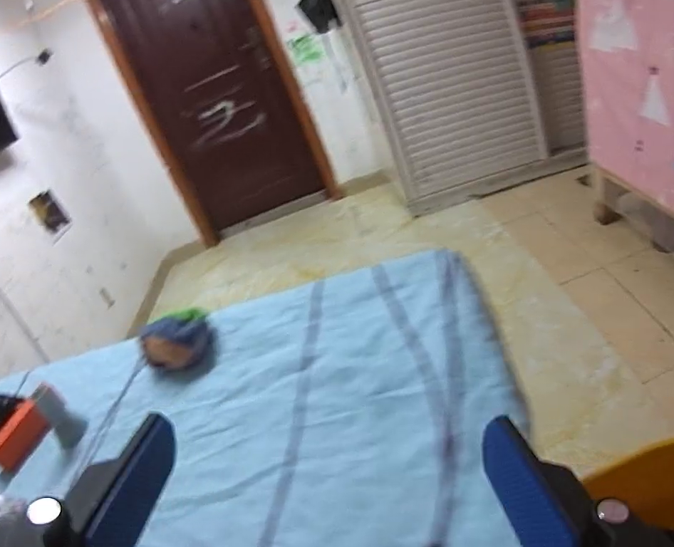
depth from camera for the point at x=284, y=144
Answer: It's roughly 2497 mm from the lens.
what depth is the wad at
Not visible? Then just say missing.
Answer: Looks like 304 mm.
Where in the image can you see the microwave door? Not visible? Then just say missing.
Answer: missing
